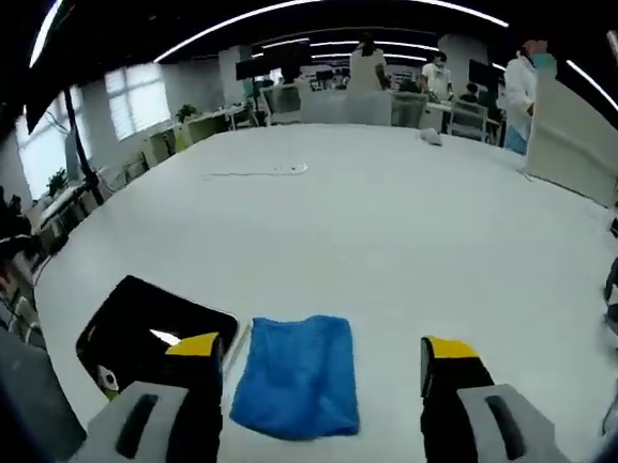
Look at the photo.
Input: I'd like the distance from the camera to pixel (335, 287). Use cm.
Output: ~23.6 cm.
Input: Based on this photo, what's the distance between the blue cleaning cloth at (298, 374) and pixel (335, 287) in cm?
Output: ~11.0 cm.
Input: For this image, is the camera closer to pixel (279, 57) or not, when compared with the blue cleaning cloth at (298, 374)? True or false?
Output: False.
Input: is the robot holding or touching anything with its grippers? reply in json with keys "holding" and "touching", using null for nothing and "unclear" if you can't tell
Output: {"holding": null, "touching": "unclear"}
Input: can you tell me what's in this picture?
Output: a robot's two grippers with yellow tips are over a white table with a folded blue cloth and a black tray on it, and there are people and desks in the office-like room behind.
Input: Camera-to-pixel (484, 145) range in cm?
Output: ~73.1 cm.
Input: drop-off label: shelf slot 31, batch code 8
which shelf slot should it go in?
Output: slot 31
